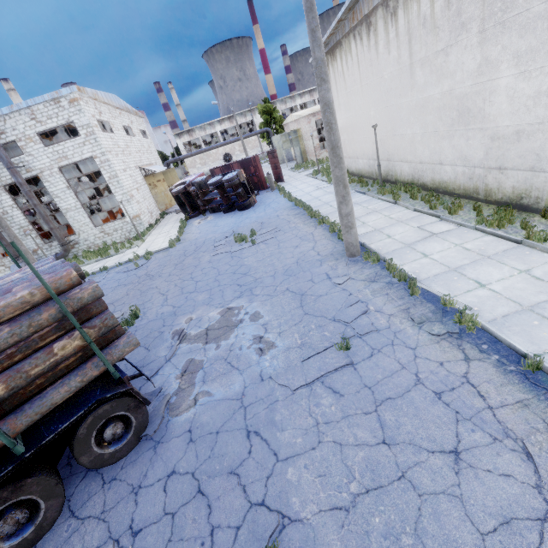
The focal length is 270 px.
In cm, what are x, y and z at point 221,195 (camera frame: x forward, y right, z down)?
(2152, -414, -615)

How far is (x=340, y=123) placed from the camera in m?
19.6

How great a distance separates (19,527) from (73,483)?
3.06 ft

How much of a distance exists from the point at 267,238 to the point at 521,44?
10434 millimetres

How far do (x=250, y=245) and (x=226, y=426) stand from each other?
9444mm

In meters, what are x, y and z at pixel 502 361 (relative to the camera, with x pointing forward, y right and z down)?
(4.73, 3.94, 1.52)

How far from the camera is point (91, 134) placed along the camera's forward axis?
69.2ft

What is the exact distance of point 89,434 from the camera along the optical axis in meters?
4.75

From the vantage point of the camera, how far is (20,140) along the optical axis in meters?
20.5

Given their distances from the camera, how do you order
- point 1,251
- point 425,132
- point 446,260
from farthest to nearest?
point 1,251 → point 425,132 → point 446,260

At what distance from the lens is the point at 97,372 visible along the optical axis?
14.8 feet

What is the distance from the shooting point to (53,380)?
4.28m

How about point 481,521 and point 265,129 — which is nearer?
point 481,521

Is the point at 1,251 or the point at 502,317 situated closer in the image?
the point at 502,317

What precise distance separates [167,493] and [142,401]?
64.3 inches

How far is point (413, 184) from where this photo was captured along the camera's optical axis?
517 inches

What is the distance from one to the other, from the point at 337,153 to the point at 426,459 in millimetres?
7397

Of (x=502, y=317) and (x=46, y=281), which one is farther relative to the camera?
(x=502, y=317)

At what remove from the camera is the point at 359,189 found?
16.8m

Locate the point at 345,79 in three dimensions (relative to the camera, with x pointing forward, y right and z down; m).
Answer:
(16.86, 4.40, -11.99)

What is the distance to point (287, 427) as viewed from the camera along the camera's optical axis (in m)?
4.82

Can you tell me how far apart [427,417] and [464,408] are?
58 centimetres

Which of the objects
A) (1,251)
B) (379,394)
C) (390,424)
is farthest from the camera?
(1,251)
